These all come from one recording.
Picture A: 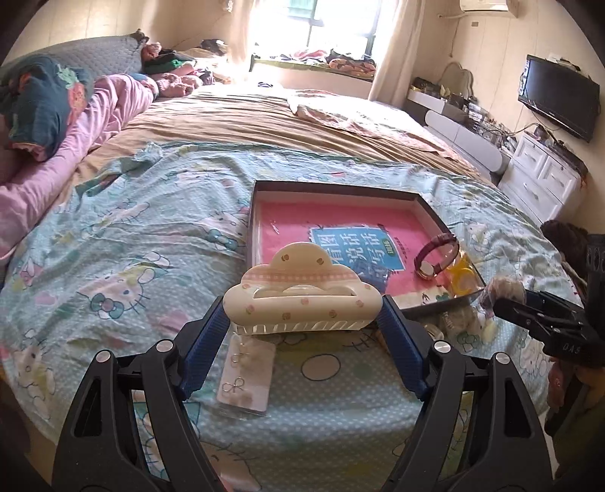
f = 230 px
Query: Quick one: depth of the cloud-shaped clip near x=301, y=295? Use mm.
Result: Relative to the camera, the cloud-shaped clip near x=301, y=295 sits at a depth of 102 millimetres.
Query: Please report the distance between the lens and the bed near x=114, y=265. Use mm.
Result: The camera sees the bed near x=114, y=265 at a depth of 227 millimetres.
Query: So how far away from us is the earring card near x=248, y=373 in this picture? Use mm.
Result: From the look of it, the earring card near x=248, y=373 is 165 millimetres from the camera.
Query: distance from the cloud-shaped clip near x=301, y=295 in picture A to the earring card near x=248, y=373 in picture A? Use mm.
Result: The distance separating the cloud-shaped clip near x=301, y=295 in picture A and the earring card near x=248, y=373 in picture A is roughly 113 millimetres.
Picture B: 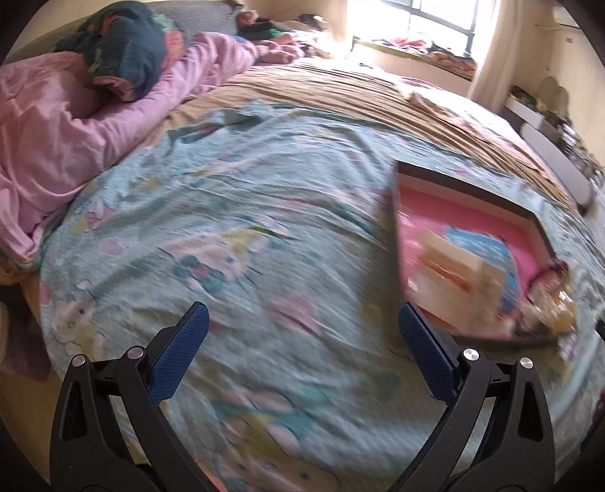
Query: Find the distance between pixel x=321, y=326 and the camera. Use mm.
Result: From the viewpoint of this photo, pixel x=321, y=326 is 168 millimetres away.
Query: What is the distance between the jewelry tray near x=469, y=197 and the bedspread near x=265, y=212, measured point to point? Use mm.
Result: Straight-line distance, the jewelry tray near x=469, y=197 to the bedspread near x=265, y=212: 296 millimetres.
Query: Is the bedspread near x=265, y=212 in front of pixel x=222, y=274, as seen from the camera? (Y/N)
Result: N
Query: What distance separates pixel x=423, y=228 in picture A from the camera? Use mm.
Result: The camera is separated from pixel x=423, y=228 in picture A by 385 millimetres.
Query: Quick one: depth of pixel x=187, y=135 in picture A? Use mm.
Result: Measured from the camera, pixel x=187, y=135 in picture A is 563 millimetres away.
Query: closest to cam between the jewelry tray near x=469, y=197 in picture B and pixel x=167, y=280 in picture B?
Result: Of the jewelry tray near x=469, y=197 in picture B and pixel x=167, y=280 in picture B, nearest the camera position is pixel x=167, y=280 in picture B.
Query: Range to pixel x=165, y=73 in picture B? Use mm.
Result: Pixel x=165, y=73 in picture B has a depth from the camera of 367 millimetres.
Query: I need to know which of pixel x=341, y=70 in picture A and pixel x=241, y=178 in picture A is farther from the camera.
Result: Given pixel x=341, y=70 in picture A and pixel x=241, y=178 in picture A, the farther one from the lens is pixel x=341, y=70 in picture A.
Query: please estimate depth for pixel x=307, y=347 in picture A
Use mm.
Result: Relative to the camera, pixel x=307, y=347 in picture A sits at a depth of 204 millimetres.
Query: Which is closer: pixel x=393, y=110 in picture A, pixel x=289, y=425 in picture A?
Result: Looking at pixel x=393, y=110 in picture A and pixel x=289, y=425 in picture A, what sits nearer the lens is pixel x=289, y=425 in picture A.
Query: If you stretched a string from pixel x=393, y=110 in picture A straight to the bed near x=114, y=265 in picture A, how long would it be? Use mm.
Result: The actual distance between pixel x=393, y=110 in picture A and the bed near x=114, y=265 in picture A is close to 1860 millimetres.
